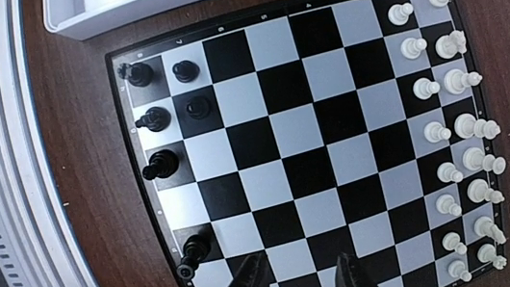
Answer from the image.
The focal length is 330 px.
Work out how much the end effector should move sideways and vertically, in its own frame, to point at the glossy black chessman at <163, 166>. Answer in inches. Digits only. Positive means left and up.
+3.7, -1.5
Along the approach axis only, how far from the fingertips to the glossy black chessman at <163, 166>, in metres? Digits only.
0.108
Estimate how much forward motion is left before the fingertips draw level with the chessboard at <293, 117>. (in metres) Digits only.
0.139
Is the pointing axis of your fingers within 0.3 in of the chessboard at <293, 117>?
nope
